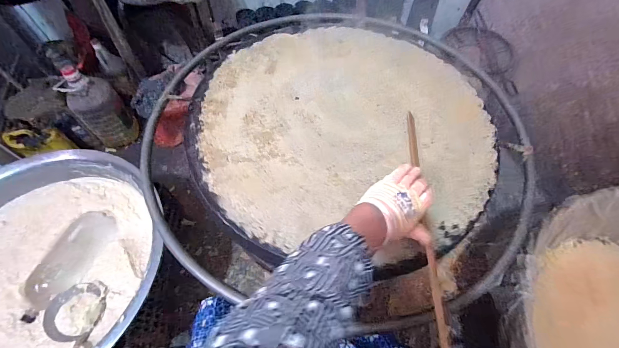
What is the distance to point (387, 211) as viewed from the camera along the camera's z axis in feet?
1.322

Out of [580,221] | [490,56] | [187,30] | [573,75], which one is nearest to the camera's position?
[580,221]

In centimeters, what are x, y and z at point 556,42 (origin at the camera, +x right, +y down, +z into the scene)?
(83.9, -44.7, 98.5)

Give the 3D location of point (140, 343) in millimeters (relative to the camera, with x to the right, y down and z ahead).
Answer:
(-422, 423, 724)

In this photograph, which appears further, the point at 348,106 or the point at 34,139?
the point at 34,139

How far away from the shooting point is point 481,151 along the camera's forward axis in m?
0.577

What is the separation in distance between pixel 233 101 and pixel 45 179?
0.557 metres

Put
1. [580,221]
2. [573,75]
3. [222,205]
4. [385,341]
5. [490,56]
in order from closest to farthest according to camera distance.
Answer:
[222,205] → [385,341] → [580,221] → [573,75] → [490,56]

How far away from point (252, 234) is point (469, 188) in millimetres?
401

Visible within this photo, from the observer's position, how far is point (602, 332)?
0.635 metres

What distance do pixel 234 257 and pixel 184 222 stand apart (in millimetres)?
221

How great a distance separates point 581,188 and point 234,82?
45.04 inches

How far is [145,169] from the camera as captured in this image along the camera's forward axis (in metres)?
0.559

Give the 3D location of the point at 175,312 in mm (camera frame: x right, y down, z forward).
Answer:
(-400, 416, 870)

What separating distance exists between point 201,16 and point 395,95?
0.875 m

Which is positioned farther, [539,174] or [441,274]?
[539,174]

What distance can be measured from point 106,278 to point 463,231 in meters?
0.743

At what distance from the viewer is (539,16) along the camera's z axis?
3.338 feet

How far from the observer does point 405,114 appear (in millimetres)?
616

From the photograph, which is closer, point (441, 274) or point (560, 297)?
point (560, 297)

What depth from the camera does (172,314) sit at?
858 mm

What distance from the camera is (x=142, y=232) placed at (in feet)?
2.316

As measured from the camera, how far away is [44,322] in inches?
23.06
